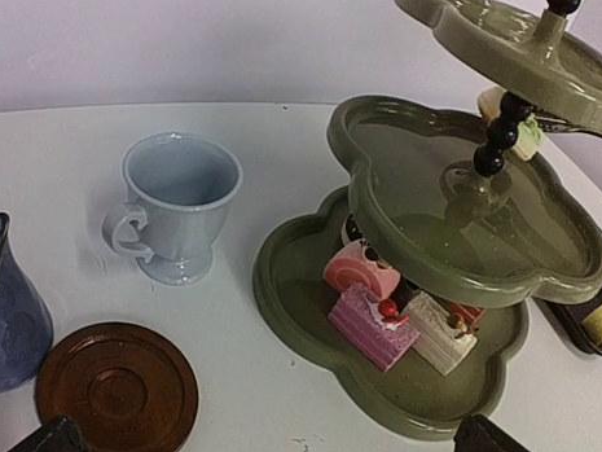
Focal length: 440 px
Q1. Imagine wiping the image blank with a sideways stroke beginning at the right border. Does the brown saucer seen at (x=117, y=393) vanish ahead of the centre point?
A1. no

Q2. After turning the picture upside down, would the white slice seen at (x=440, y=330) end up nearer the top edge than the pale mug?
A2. yes

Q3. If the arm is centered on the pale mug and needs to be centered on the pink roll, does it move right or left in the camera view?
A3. right

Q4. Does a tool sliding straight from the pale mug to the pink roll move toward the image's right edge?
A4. yes

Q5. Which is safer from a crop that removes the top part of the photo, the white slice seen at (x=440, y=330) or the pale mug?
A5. the white slice

